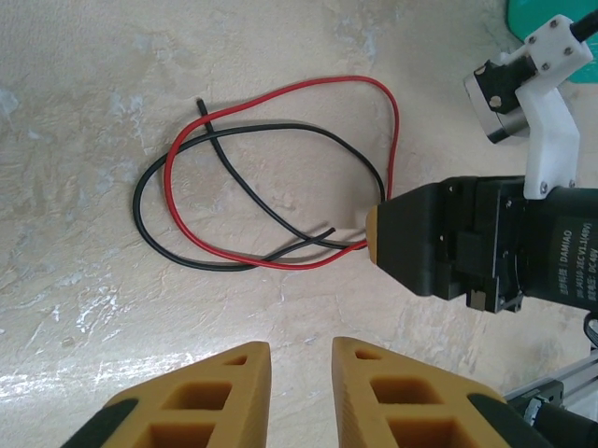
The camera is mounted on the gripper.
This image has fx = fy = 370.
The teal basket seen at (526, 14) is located 42 cm from the end effector's fingertips.
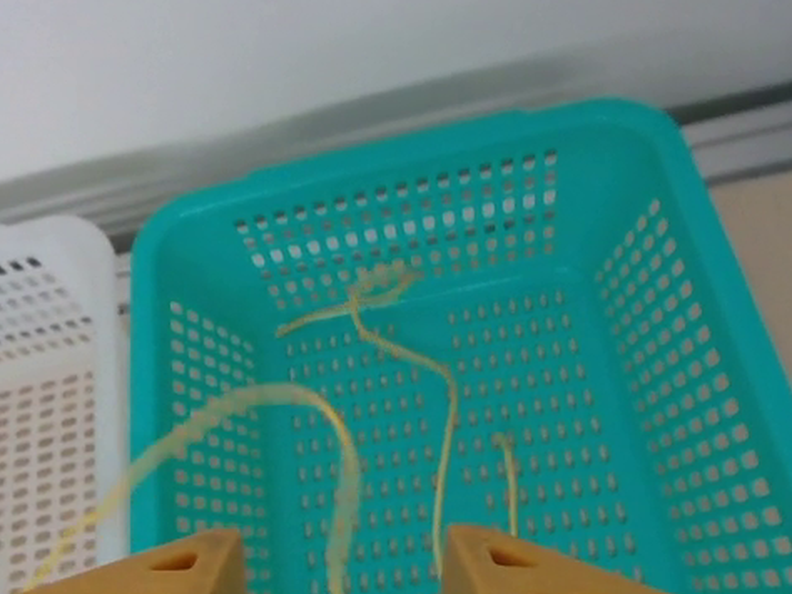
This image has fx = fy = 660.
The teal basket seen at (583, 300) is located 32 cm from the end effector's fingertips.
